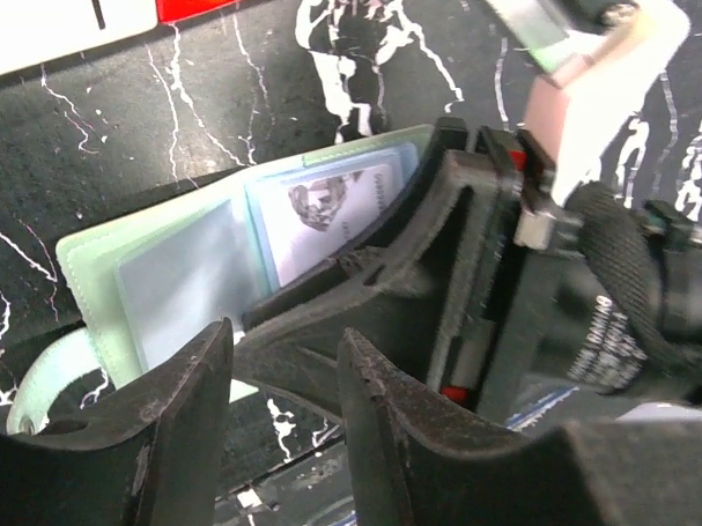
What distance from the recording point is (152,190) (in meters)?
0.18

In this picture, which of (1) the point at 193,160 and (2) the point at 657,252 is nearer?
(2) the point at 657,252

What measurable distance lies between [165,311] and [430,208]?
12.0cm

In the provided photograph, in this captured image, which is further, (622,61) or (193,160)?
(193,160)

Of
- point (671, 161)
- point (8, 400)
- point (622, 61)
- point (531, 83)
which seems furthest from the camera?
point (671, 161)

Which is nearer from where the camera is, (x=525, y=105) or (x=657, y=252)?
(x=657, y=252)

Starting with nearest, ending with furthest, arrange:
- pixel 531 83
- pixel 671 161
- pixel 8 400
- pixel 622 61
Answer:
pixel 622 61 < pixel 8 400 < pixel 531 83 < pixel 671 161

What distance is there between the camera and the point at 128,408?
0.08 metres

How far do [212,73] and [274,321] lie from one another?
0.10 metres

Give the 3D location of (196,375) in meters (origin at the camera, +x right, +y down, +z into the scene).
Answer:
(-0.031, 0.022, 0.097)

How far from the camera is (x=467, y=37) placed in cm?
23.5

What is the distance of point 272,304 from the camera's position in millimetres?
209

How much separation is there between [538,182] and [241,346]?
0.11 metres

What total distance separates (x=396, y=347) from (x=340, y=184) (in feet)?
0.28

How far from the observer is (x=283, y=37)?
19.1cm

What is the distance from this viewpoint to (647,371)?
0.16 m

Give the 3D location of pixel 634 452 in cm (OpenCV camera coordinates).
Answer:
(1.8, 1.2, 3.5)

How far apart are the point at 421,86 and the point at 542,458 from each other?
21.5cm

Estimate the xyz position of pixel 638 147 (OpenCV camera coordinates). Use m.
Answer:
(0.173, -0.070, 0.326)

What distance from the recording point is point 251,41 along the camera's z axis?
7.28 inches

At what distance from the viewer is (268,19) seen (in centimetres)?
18.6

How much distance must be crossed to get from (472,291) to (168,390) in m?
0.09

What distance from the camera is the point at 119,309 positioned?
0.19 m
